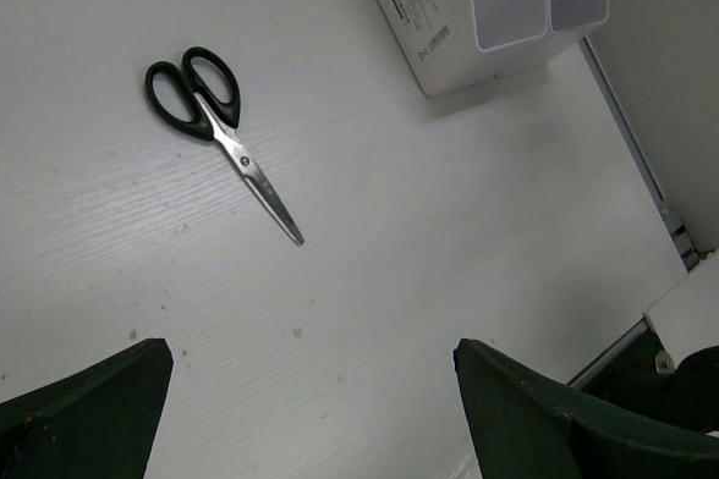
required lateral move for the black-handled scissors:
left
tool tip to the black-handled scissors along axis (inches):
9.0
